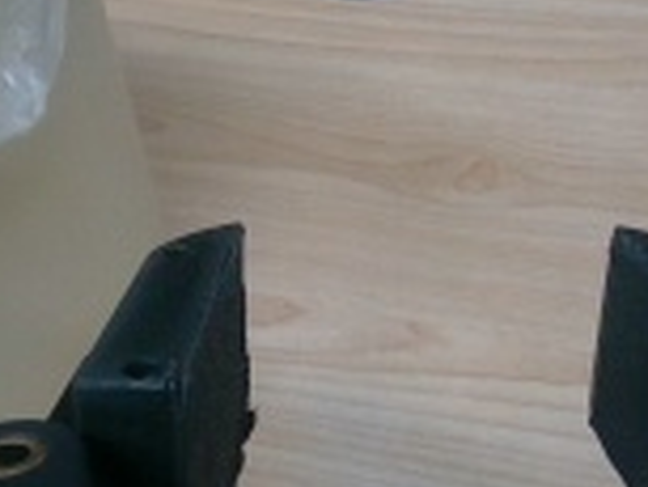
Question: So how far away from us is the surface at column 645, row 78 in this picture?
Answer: 11.5 inches

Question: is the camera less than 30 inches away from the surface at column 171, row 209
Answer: yes

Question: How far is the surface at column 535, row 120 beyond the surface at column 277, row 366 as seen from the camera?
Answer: 1.9 inches

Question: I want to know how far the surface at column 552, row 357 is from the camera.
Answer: 9.0 inches

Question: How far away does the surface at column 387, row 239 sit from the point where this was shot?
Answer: 10.3 inches

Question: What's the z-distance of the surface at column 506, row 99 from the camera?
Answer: 11.6 inches

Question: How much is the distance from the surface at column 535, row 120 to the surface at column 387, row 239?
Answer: 2.6 inches

